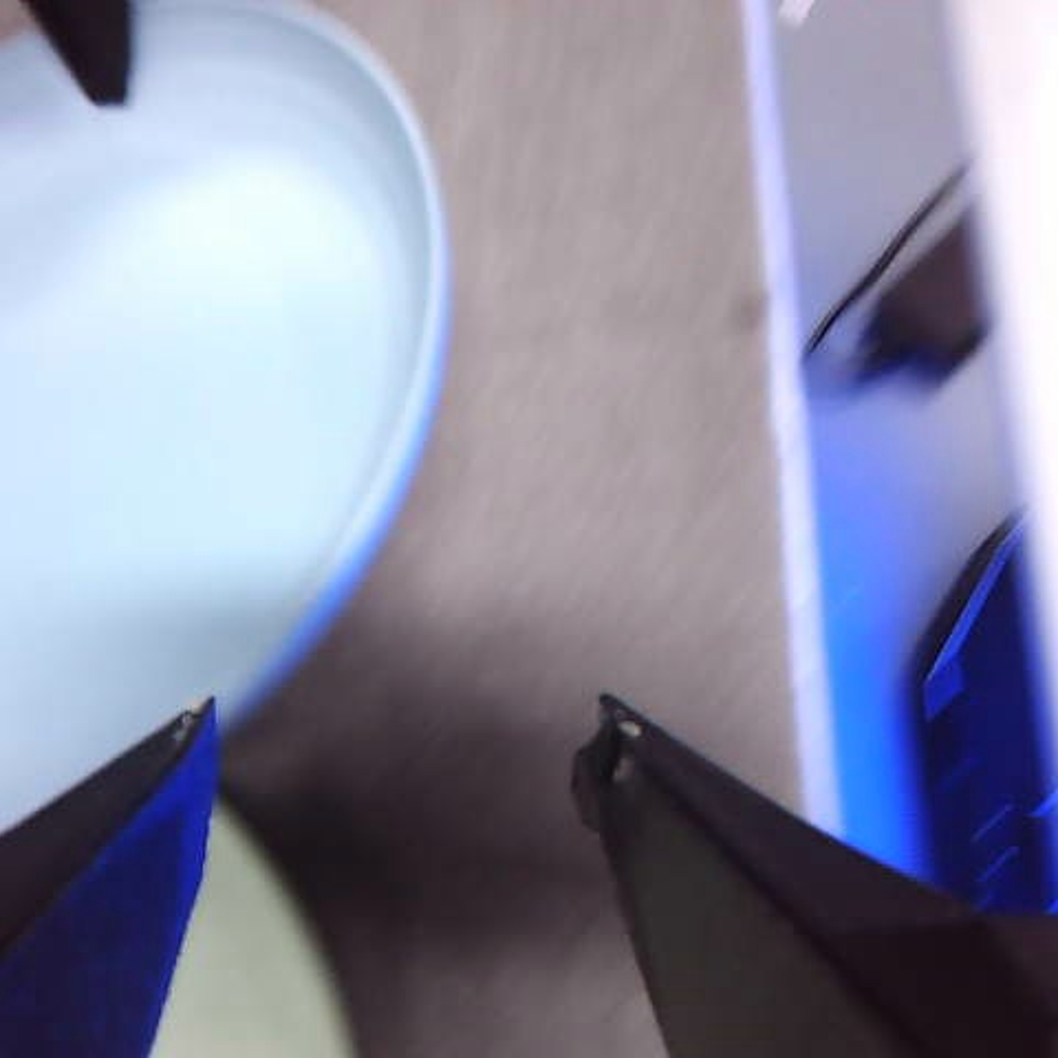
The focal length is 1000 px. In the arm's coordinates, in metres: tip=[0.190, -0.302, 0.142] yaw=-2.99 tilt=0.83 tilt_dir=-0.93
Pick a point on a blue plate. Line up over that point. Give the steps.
Blue plate: at (56, 397)
Going straight down, the gripper lands at: (658, 807)
Gap right in the picture ≈ -0.130 m
Gap up in the picture ≈ 0.106 m
Picture right, in the arm's axes = (cos(yaw), sin(yaw)) = (cos(-2.99), sin(-2.99)) = (-0.989, -0.151)
Picture up, in the arm's axes = (-sin(yaw), cos(yaw)) = (0.151, -0.989)
Move = gap right × picture right + gap up × picture up = -0.130 × (-0.989, -0.151) + 0.106 × (0.151, -0.989) = (0.145, -0.085) m
New position = tip + move = (0.190, -0.302) + (0.145, -0.085) = (0.335, -0.387) m
Distance to move = √(0.145² + (-0.085)²) = 0.168 m
Lined up before moving (within 0.02 m)? 0.168 ≥ 0.02, so no
